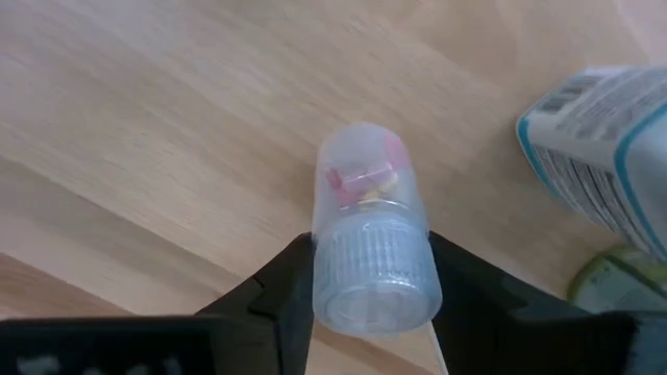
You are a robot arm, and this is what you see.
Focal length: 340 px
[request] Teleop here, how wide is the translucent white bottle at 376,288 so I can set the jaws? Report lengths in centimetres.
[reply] approx. 3.2 centimetres
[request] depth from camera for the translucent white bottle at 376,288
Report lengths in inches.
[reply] approx. 3.1 inches
